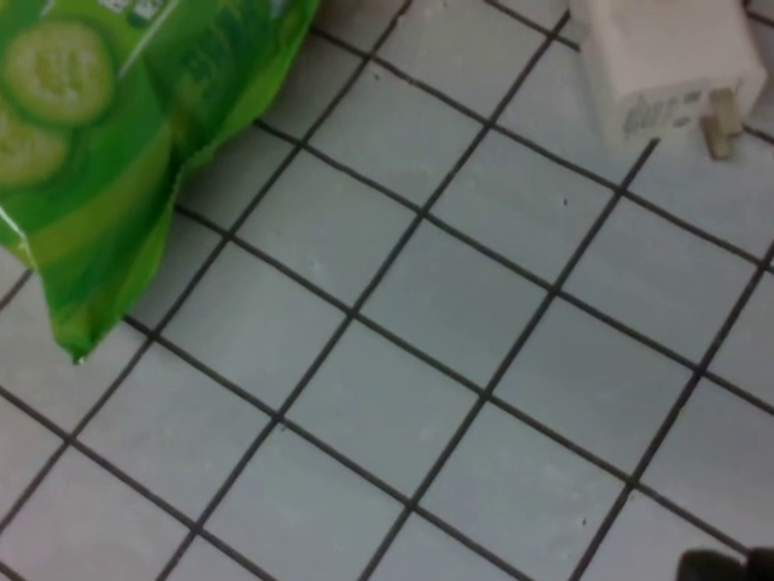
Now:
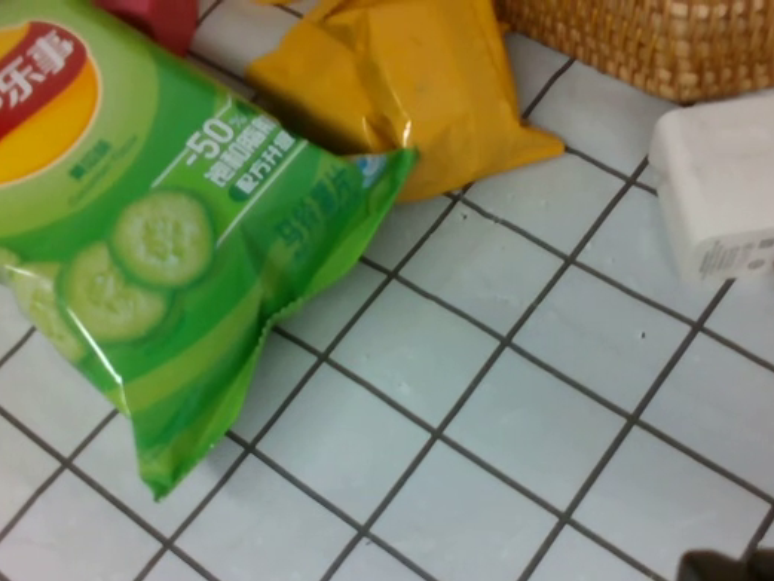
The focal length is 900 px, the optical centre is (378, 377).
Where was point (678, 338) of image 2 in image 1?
[600, 203]
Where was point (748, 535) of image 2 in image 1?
[669, 403]
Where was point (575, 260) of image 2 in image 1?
[495, 124]
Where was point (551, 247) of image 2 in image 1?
[470, 110]
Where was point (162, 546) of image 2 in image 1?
[64, 442]
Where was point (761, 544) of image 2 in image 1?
[682, 413]
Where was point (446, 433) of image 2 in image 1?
[362, 312]
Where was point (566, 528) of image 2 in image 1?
[487, 405]
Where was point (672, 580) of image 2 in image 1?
[593, 451]
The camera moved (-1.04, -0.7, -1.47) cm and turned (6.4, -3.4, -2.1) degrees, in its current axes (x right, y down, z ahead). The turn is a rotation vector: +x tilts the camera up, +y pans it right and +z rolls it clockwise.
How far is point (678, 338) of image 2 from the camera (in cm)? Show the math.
Match in image 1: (600, 203)
Lens distortion: small
With the camera's turn undone = (600, 203) rotated by (-6.4, 3.4, 2.1) degrees = (658, 313)
Shift in y = 313 − 338 = -25 px
Pixels from centre = 313 − 377 = -64 px
Depth = (focal length × move down − pixels from centre × move ahead) / shift = (900 × (-0.7) − (-64) × (-1.47)) / (-25) = (-630 − 94.08) / (-25) = -724.08 / (-25) = 29.0 cm
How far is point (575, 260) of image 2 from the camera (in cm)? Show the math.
Match in image 1: (495, 124)
Lens distortion: small
With the camera's turn undone = (495, 124) rotated by (-6.4, 3.4, 2.1) degrees = (554, 233)
Shift in y = 233 − 260 = -27 px
Pixels from centre = 233 − 377 = -144 px
Depth = (focal length × move down − pixels from centre × move ahead) / shift = (900 × (-0.7) − (-144) × (-1.47)) / (-27) = (-630 − 211.68) / (-27) = -841.68 / (-27) = 31.2 cm
